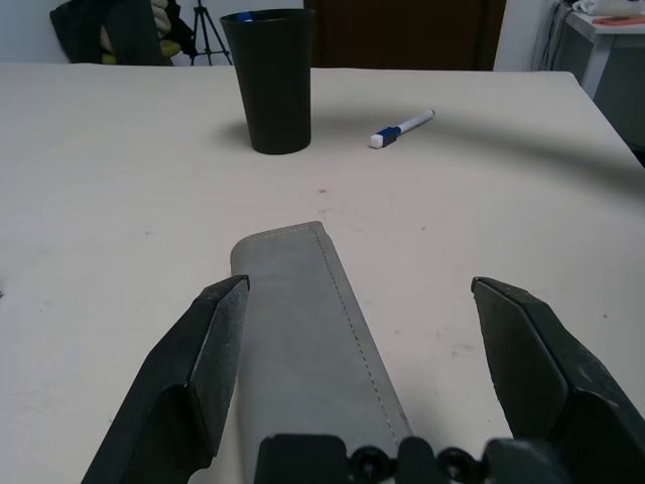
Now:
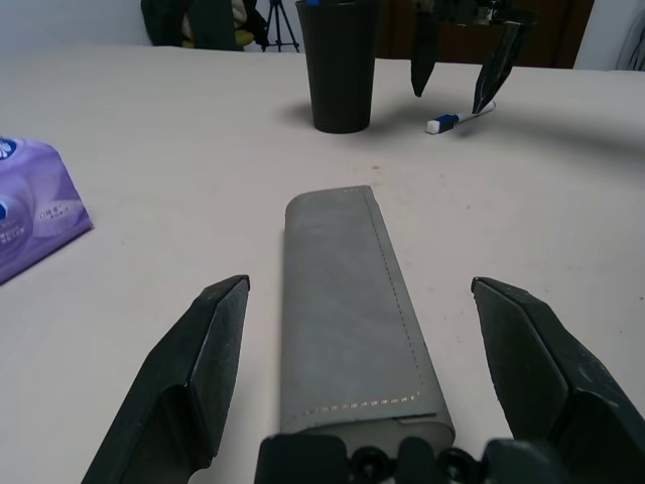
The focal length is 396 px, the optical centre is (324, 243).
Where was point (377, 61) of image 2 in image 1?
[312, 74]
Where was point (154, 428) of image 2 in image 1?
on the gripper
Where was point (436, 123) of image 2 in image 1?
[380, 137]
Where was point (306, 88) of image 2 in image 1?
[241, 108]
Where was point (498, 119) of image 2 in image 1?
[439, 128]
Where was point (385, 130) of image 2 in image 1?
[327, 147]
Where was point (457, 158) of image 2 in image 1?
[404, 174]
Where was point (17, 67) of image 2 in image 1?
out of view
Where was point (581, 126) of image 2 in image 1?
[517, 131]
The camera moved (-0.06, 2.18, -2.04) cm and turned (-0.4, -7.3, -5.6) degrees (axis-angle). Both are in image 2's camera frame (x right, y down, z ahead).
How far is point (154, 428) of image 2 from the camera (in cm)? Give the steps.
Same point in image 1: it moves with the camera, so can't triangulate
Depth by eye ~ 6.9 cm
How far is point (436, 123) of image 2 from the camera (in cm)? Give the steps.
Same point in image 1: (380, 137)
Lens distortion: small
Corrected for the turn = (380, 137) rotated by (0.4, 7.3, 5.6) degrees = (443, 140)
Shift in y = 140 - 123 = 17 px
Pixels from centre = 140 - 243 = -103 px
Depth = (focal length * move down - pixels from centre * move ahead) / shift = (396 * 2.18 - (-103) * (-2.04)) / 17 = (863.28 - 210.12) / 17 = 653.16 / 17 = 38.4 cm
